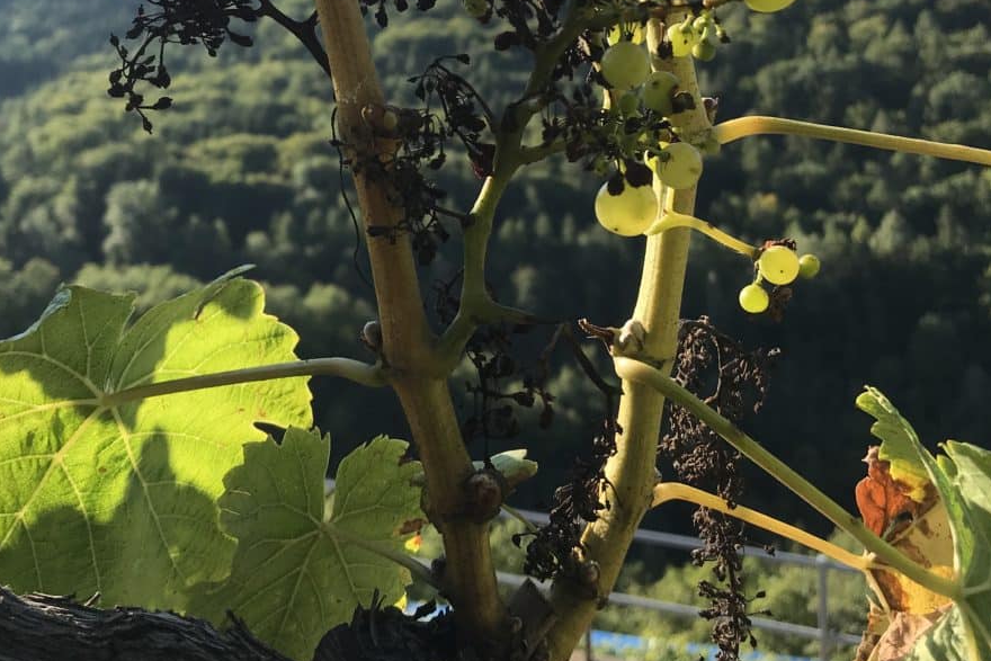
**open gripper how much for the green grape leaf located at (318,536), in inches? Round it. Just the number.**
2

**Compute the depth of the green grape leaf located at (318,536) in camera coordinates. I need it in inches. Round it. Just the number.**
16

